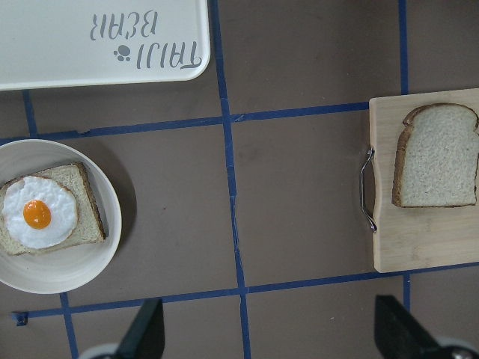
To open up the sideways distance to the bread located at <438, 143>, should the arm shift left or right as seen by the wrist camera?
left

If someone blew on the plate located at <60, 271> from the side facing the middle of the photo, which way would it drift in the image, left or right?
left

